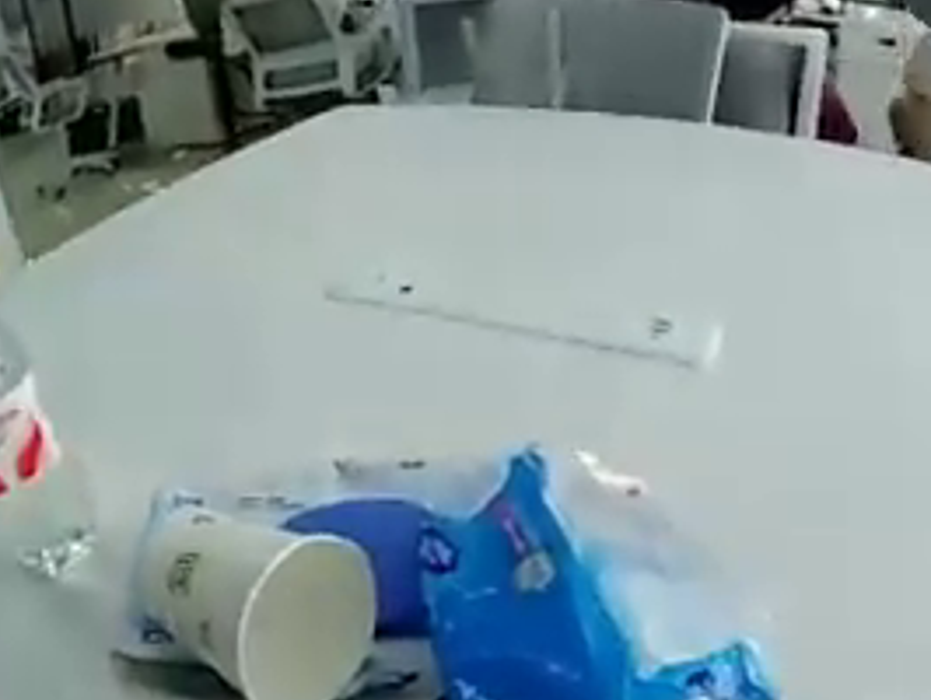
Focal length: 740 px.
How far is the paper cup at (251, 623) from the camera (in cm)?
26.2
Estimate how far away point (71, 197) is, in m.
3.777
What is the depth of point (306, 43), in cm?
279.9
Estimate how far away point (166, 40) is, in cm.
388.2
